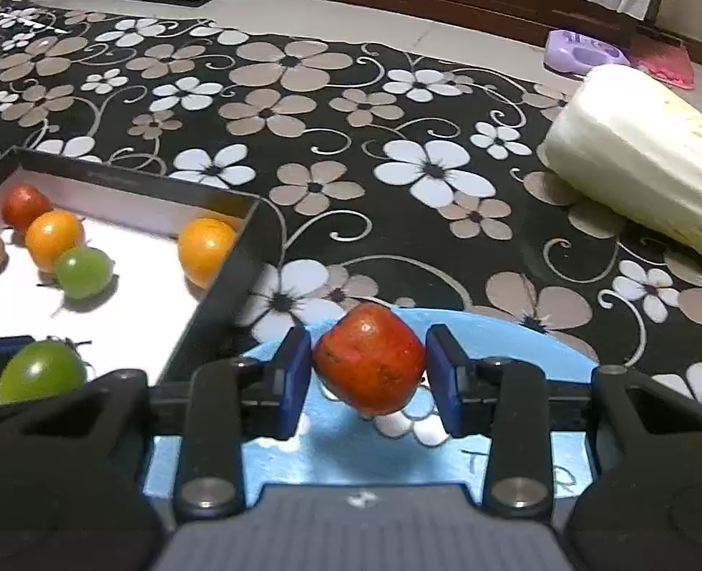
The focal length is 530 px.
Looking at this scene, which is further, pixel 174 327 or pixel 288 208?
pixel 288 208

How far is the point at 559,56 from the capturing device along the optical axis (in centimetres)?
134.9

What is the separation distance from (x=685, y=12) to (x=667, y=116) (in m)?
1.858

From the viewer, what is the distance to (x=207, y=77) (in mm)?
413

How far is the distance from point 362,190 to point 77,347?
0.188 meters

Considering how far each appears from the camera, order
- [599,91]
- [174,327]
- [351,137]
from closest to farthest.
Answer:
[174,327], [599,91], [351,137]

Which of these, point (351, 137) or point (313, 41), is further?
point (313, 41)

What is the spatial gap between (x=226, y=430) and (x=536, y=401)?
0.164ft

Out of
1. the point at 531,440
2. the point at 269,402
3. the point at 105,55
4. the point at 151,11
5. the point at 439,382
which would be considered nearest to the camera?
the point at 531,440

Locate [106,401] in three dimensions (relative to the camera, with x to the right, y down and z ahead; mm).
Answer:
(-40, 20, 80)

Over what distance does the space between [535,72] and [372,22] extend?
55.7cm

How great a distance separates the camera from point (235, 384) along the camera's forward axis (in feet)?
0.318

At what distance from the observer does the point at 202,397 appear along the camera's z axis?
88 mm

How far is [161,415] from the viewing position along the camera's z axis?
8.9 cm

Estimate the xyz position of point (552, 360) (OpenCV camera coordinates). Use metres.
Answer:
(0.081, 0.032, 0.206)

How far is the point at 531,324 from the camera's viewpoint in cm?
25.9

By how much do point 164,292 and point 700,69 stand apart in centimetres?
208.0

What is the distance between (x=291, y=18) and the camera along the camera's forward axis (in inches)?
62.41

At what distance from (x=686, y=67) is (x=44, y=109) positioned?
1882 millimetres

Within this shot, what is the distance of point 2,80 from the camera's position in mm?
416

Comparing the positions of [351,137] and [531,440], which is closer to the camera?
[531,440]

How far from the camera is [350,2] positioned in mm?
1671

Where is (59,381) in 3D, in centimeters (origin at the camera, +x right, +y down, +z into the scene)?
(-9.1, 3.3, 14.7)
